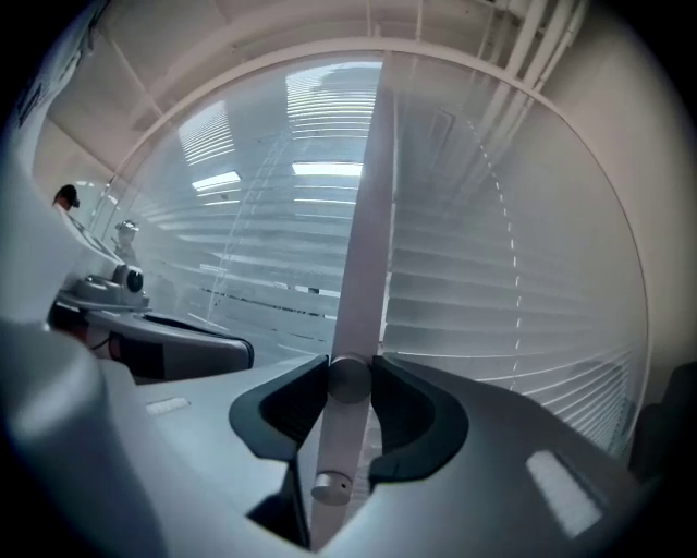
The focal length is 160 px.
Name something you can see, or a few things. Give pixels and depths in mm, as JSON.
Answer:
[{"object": "round grey knob", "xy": [349, 385], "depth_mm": 93}]

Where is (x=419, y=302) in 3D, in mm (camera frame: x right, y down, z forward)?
(63, 25, 140)

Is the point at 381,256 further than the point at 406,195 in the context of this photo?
No

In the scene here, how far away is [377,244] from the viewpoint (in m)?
0.11

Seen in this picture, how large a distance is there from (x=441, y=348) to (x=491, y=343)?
5.9 centimetres

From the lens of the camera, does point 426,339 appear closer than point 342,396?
No

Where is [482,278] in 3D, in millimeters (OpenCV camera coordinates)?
(139, 3, 144)

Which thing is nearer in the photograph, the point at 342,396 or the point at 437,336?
the point at 342,396

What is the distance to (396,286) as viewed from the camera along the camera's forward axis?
0.14 meters

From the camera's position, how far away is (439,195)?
171 millimetres

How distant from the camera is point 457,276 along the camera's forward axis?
0.15 m

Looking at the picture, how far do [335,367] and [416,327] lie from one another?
79mm

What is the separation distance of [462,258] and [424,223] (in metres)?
0.05

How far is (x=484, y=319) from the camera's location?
0.13m

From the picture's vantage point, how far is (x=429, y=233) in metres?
0.16

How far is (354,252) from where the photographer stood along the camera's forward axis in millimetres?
112

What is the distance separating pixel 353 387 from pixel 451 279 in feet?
0.42

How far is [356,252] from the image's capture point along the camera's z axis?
0.11 metres
